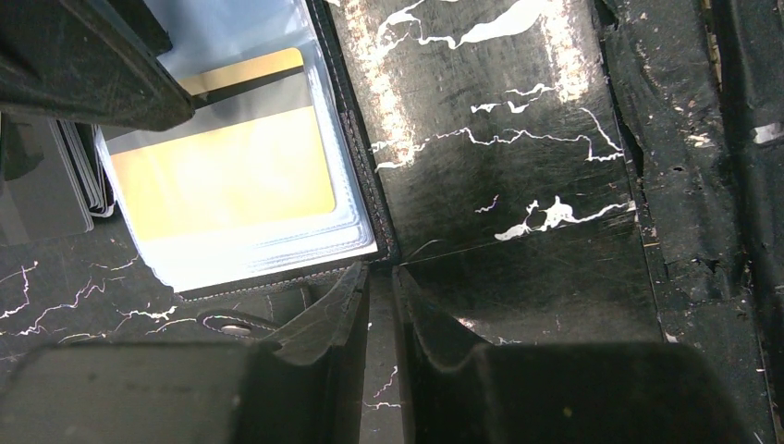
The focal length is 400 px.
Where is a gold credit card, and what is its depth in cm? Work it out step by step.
Position in the image: (224, 173)
Edge pixels: (198, 75), (234, 228)
Apparent size = √((234 - 198)² + (228 - 75)²) = 157 px
Physical size ≈ 5.4 cm
Distance from the camera = focal length · physical size / apparent size = 400 · 5.4 / 157 = 13.8 cm
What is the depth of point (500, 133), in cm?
13.1
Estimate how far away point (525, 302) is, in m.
0.144
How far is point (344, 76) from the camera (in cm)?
13.4
